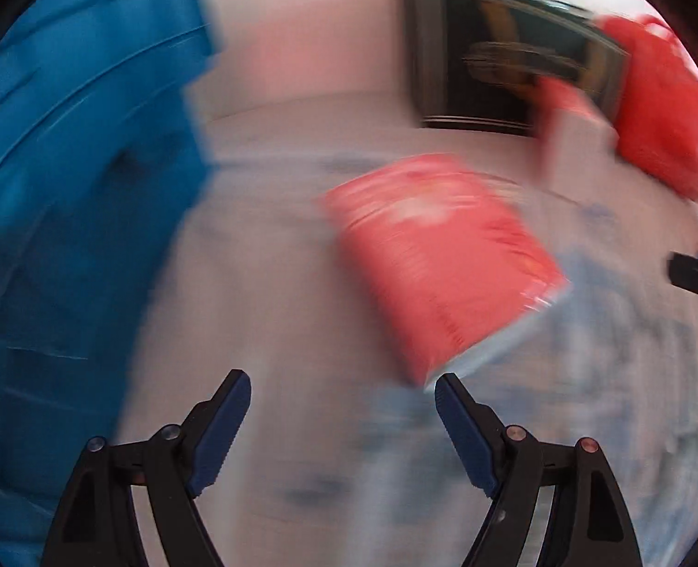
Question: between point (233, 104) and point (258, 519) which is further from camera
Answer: Point (233, 104).

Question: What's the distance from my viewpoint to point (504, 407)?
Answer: Roughly 12 centimetres.

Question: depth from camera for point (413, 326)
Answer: Roughly 12 centimetres.

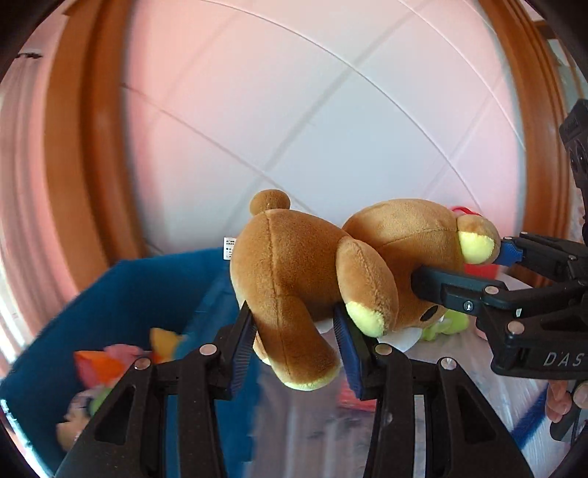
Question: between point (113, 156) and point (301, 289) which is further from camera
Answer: Point (113, 156).

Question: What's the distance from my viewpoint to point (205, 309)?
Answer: Roughly 25 centimetres.

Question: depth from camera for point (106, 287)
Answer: Roughly 41 centimetres.

